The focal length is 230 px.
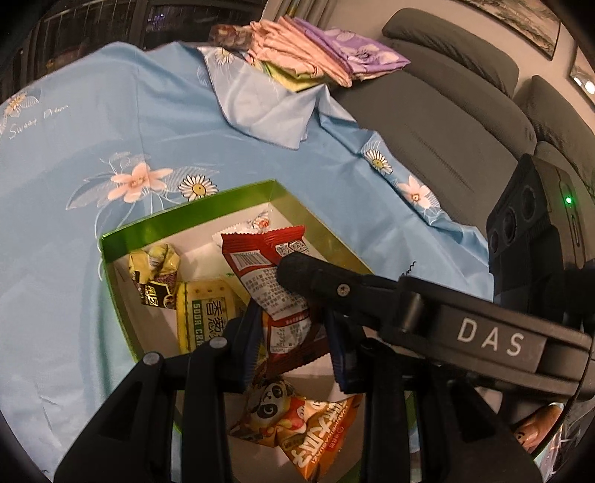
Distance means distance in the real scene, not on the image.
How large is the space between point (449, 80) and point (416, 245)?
61.1 cm

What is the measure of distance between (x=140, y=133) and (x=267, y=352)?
48.6 cm

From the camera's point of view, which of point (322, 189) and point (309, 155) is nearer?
point (322, 189)

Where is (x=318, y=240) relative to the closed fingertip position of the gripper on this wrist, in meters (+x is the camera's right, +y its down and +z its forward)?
(0.022, -0.039, 0.111)

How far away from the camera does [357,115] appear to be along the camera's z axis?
21.88 inches

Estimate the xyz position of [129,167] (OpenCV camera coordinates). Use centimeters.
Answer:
(-28.1, -12.7, 28.9)

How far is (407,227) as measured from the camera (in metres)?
0.426

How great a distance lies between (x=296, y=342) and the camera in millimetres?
106

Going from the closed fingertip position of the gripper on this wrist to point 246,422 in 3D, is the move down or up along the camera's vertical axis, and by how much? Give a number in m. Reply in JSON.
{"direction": "down", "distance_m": 0.096}

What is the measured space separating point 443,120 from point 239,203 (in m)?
0.615

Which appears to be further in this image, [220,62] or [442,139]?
[442,139]

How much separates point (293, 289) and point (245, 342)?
0.030 m

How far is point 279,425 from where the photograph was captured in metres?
0.119

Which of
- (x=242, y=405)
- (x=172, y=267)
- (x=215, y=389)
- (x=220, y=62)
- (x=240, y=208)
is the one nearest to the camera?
(x=215, y=389)

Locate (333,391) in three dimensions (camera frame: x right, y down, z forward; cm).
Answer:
(3.5, 14.4, 18.7)

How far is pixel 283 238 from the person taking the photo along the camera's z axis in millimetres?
125

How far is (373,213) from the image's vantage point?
15.45 inches

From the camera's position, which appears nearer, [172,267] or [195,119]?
[172,267]

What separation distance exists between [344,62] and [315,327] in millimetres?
655

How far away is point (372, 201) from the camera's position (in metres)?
0.413

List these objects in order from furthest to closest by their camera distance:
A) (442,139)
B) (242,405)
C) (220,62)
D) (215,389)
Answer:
(442,139), (220,62), (242,405), (215,389)

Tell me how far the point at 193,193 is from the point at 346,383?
311mm

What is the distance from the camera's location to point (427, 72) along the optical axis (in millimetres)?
504

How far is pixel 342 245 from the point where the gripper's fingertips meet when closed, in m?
0.104

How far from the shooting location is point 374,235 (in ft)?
1.176

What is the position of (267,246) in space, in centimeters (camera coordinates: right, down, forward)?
(-1.6, 0.2, 11.6)

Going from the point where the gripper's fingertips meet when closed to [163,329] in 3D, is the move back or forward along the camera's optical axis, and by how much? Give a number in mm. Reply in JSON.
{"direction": "forward", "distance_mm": 40}
